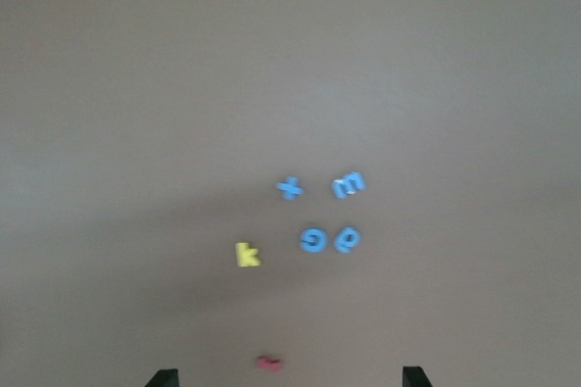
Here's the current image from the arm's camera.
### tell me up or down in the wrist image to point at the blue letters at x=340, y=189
up

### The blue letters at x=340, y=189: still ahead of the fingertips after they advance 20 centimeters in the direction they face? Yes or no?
yes

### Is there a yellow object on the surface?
Yes, there is a yellow object on the surface.

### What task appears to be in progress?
The gripper appears to be positioned to pick up or arrange the small pieces on the surface.

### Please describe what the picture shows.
The picture shows several small, colourful letter-shaped pieces scattered on a plain greyish-brown surface, with two dark gripper tips visible at the bottom edge.

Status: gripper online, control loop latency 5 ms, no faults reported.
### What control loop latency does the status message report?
5 ms

